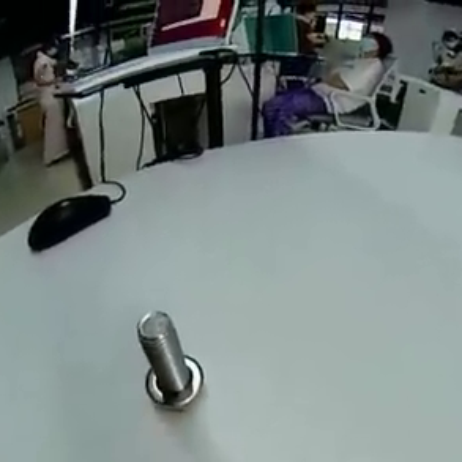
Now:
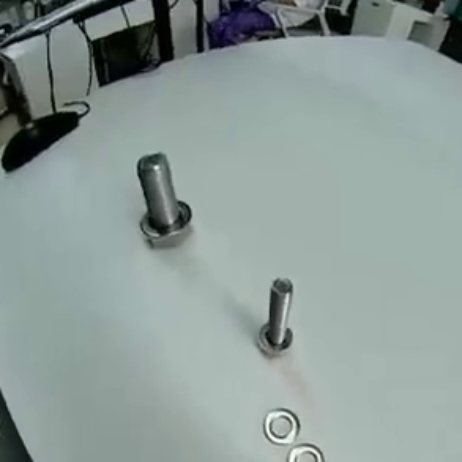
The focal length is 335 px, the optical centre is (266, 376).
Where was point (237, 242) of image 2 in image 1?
[252, 418]
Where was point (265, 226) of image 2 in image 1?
[286, 400]
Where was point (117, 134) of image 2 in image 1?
[146, 237]
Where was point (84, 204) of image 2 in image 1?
[98, 325]
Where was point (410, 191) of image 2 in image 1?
[455, 351]
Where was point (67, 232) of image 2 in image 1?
[75, 357]
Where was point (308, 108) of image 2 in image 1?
[354, 229]
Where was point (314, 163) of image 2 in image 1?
[353, 311]
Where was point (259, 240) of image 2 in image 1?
[276, 419]
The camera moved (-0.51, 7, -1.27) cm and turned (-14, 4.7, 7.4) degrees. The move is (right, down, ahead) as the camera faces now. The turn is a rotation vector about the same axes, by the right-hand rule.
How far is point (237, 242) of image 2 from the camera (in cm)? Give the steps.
In image 1: (252, 418)
Lens distortion: too large to triangulate
Depth ≈ 21.5 cm
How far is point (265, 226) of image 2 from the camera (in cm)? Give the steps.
In image 1: (286, 400)
Lens distortion: too large to triangulate
Depth ≈ 22.0 cm
